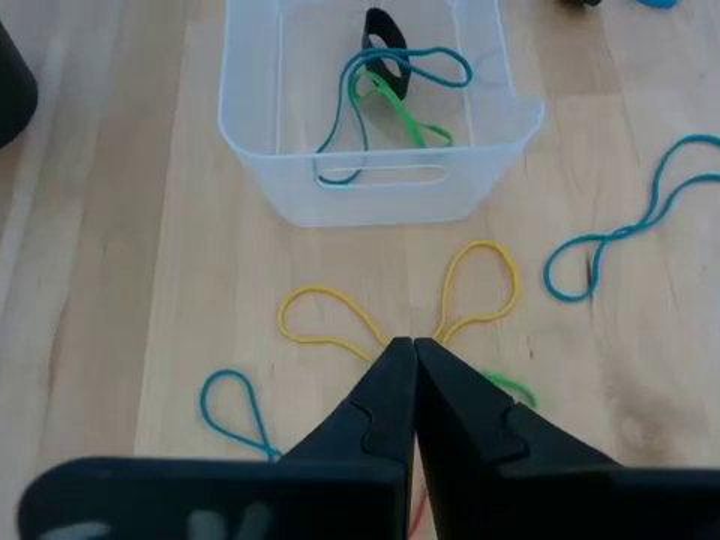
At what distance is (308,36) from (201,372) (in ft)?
0.76

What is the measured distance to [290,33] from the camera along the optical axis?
13.03 inches

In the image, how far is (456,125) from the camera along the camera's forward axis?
0.30 metres

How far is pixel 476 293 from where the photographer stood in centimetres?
26.4

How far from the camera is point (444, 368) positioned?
0.09m

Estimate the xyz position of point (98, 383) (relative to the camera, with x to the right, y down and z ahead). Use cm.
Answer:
(-13.7, 5.9, 25.0)

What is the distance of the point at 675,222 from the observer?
0.28m

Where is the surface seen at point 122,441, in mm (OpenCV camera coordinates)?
(-120, 86, 240)

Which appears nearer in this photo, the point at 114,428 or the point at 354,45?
the point at 114,428

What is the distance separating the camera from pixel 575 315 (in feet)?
0.85

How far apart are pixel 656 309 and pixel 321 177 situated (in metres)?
0.19

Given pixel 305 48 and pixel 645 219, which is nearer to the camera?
pixel 645 219

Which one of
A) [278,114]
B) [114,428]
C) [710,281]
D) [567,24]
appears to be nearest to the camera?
[114,428]

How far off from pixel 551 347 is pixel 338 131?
0.578 feet

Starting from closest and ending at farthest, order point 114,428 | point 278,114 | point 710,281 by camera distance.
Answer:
point 114,428
point 710,281
point 278,114

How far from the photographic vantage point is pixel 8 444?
23.9 centimetres

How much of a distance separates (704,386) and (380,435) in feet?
0.83

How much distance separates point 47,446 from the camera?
239 millimetres

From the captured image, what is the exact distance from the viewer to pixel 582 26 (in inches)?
12.95

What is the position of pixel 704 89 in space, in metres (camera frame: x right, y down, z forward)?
(0.218, -0.114, 0.309)

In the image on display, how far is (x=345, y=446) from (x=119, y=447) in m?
0.22

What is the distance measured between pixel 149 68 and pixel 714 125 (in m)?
0.36

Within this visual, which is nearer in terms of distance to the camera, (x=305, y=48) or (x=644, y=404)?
(x=644, y=404)
